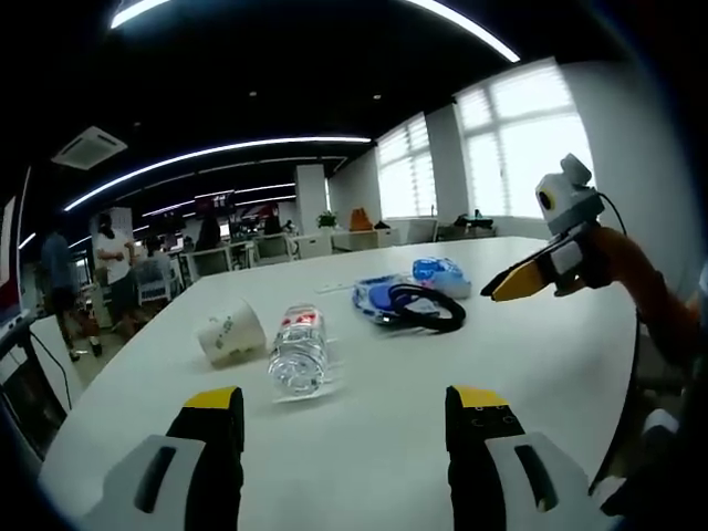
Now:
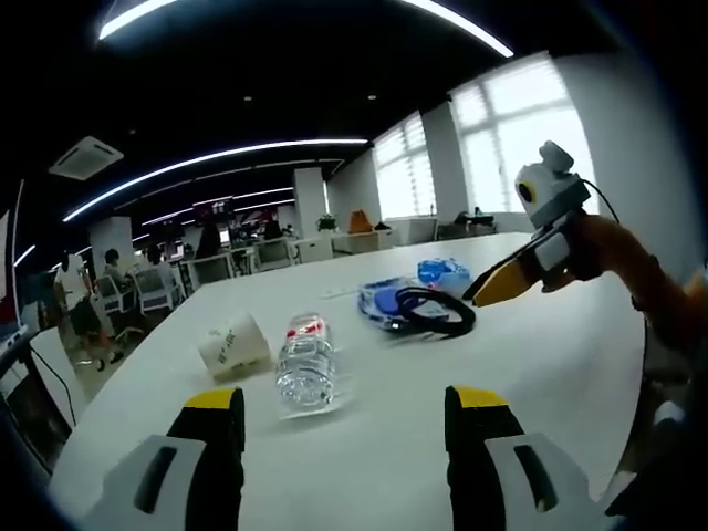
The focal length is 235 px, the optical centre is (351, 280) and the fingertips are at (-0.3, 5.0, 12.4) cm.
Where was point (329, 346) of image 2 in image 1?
[322, 337]
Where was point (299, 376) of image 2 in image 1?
[291, 360]
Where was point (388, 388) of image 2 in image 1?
[378, 377]
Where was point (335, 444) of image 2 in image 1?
[324, 426]
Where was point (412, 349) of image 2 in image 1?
[403, 342]
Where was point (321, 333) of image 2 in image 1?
[314, 323]
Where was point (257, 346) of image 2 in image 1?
[253, 334]
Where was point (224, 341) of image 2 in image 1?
[221, 328]
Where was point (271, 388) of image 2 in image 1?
[264, 373]
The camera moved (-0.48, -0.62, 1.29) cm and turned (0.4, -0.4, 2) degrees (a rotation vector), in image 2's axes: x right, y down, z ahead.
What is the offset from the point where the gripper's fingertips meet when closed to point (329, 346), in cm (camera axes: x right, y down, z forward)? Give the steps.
Same point in image 1: (322, 337)
Lens distortion: small
Corrected for the turn = (322, 337) rotated by (-0.4, 0.4, -2) degrees = (326, 340)
Shift in y = 340 - 346 = -6 px, too small to triangulate
Estimated depth ~ 23.7 cm
Right of the camera ~ -2.3 cm
Down from the camera ~ 6.9 cm
Offset = (right, down, depth) - fingertips = (-2.3, 6.9, 23.7) - (-0.3, 5.0, 12.4) = (-2.0, 1.9, 11.3) cm
If I closed now, would that point be between the fingertips? no
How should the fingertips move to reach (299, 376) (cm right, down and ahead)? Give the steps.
Same point in image 1: (291, 360)
Lens distortion: too large to triangulate
Estimated depth ~ 18.8 cm
Right of the camera ~ -4.5 cm
Down from the camera ~ 8.3 cm
Offset = (right, down, depth) - fingertips = (-4.5, 8.3, 18.8) - (-0.3, 5.0, 12.4) = (-4.2, 3.3, 6.4) cm
If I closed now, would that point be between the fingertips? no
